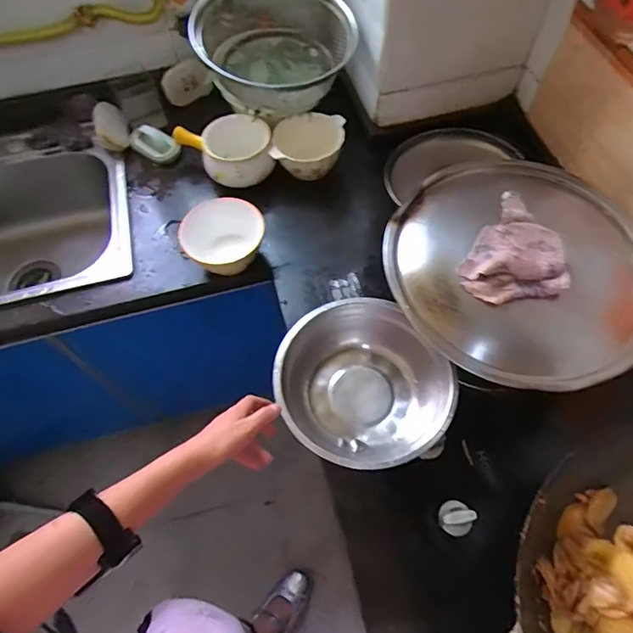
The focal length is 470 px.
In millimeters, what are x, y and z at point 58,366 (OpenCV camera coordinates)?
(-522, 100, 954)

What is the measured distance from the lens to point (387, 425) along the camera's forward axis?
0.640 meters

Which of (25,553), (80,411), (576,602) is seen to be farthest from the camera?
(80,411)

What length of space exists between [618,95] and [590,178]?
0.125 meters

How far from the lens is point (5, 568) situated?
0.350 m

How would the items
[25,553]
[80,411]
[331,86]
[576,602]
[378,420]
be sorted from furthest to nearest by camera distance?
[80,411] → [331,86] → [378,420] → [576,602] → [25,553]

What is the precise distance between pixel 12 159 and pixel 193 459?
756mm

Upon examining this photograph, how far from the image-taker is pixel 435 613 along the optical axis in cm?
63.8

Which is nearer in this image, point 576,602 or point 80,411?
point 576,602

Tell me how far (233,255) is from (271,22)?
1.453 feet

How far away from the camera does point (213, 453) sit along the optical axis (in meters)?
0.496

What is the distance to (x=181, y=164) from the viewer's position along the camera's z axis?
0.899m

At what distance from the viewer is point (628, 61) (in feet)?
2.058

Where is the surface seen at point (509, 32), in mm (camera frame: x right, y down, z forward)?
(311, -457, 761)

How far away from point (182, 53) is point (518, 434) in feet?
3.130

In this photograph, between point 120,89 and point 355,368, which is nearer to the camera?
point 355,368

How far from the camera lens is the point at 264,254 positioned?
0.804m

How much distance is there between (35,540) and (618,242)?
2.289 feet

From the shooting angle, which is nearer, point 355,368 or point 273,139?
point 355,368

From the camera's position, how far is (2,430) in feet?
3.560

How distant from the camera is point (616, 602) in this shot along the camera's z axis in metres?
0.442

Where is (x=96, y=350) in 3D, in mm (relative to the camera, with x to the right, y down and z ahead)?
(-443, 69, 951)

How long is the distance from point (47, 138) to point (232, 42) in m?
0.388
